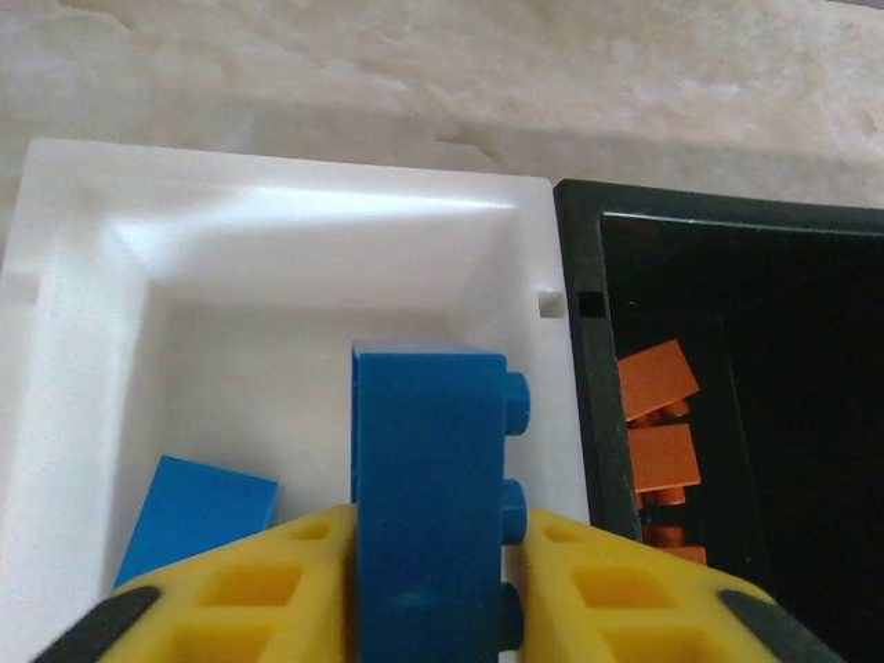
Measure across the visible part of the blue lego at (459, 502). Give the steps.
Real span: about 2.4 cm
Edge pixels: (352, 502), (524, 502)
Span in pixels = 524 - 352 = 172 px
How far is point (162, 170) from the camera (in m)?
0.122
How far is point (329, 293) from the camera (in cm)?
17.7
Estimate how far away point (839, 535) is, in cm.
17.6
